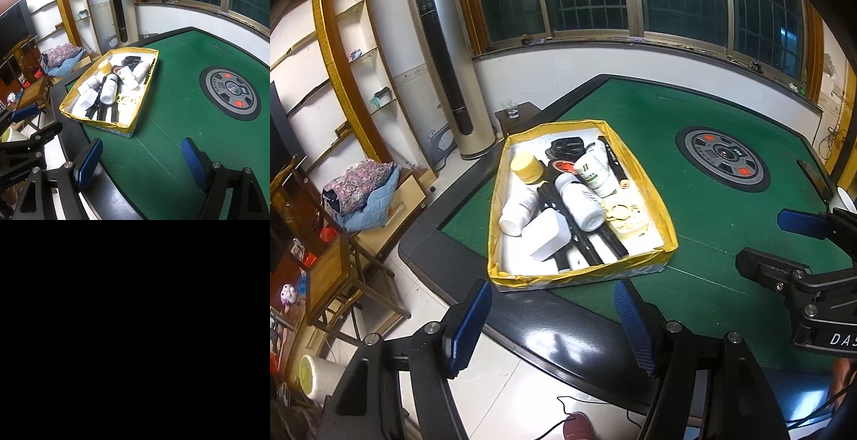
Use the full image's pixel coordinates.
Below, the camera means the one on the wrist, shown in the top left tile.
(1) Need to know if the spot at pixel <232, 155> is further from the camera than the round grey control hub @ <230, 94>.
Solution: no
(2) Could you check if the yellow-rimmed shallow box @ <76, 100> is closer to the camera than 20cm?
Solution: no
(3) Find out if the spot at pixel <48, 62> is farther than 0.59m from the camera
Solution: yes
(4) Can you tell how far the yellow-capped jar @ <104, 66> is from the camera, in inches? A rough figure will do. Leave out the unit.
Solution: 13
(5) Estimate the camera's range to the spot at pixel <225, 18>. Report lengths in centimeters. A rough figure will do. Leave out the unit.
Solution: 71
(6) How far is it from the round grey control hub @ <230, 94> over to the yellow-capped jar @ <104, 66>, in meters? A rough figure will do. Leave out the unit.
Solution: 0.36
